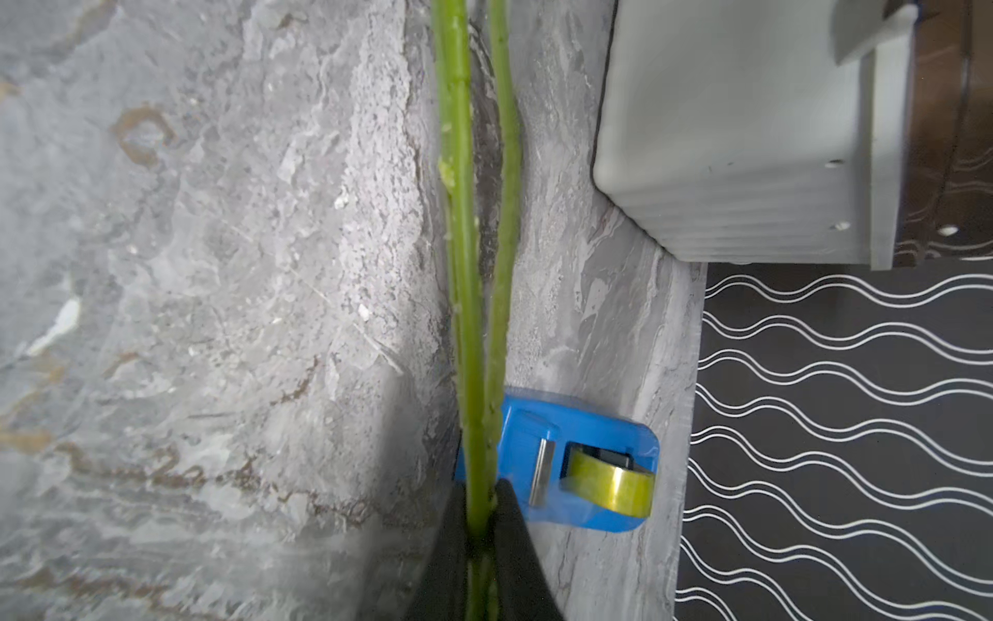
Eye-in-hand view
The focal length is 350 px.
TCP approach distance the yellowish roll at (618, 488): 5cm
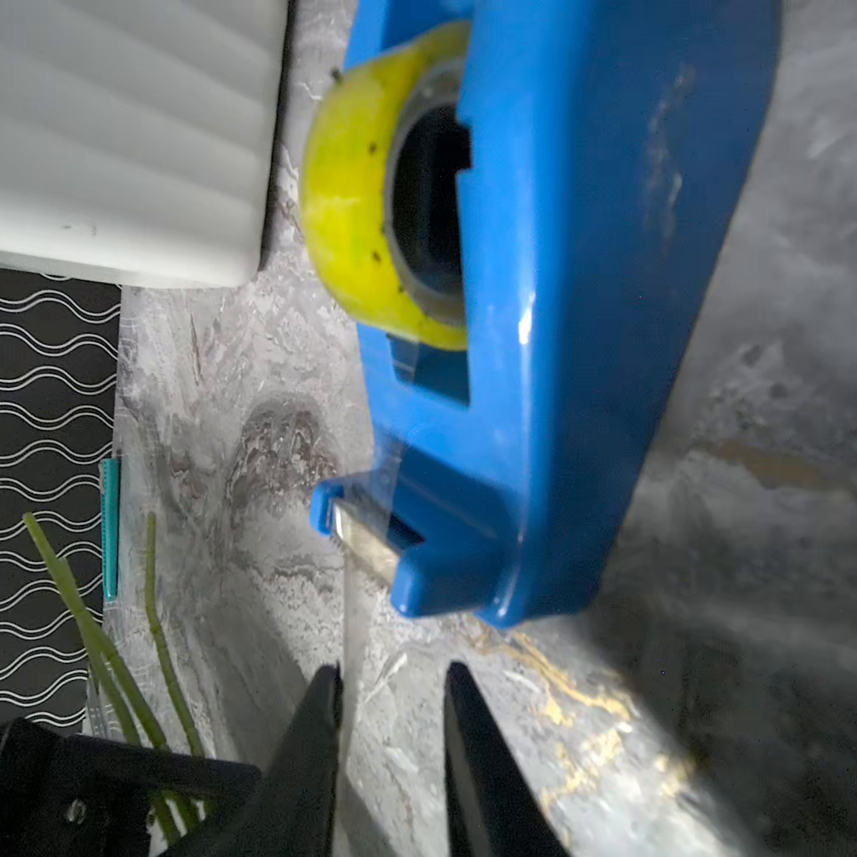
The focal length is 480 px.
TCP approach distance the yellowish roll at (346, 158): 1cm
